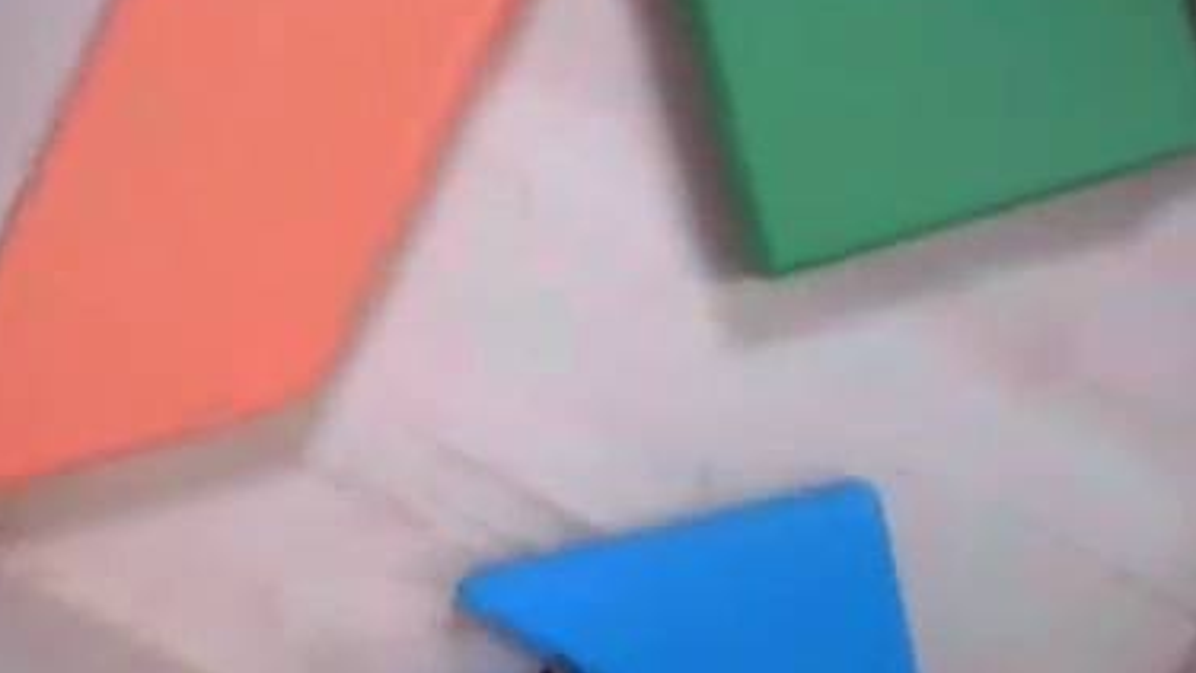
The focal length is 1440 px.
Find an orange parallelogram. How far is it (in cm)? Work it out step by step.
Position in the image: (275, 78)
Opposite edges: (76, 86), (393, 243)
Size in the image = sqrt((393 - 76)^2 + (243 - 86)^2) = 354 px
Physical size ≈ 3.0 cm
Depth = focal length * physical size / size in the image = 1440 * 3.0 / 354 = 12.2 cm
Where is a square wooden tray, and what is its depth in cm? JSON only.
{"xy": [1175, 419], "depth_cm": 13.0}
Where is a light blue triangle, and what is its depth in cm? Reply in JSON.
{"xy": [744, 626], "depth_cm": 13.0}
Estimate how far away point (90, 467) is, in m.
0.132
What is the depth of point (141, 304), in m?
0.127
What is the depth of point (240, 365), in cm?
12.8
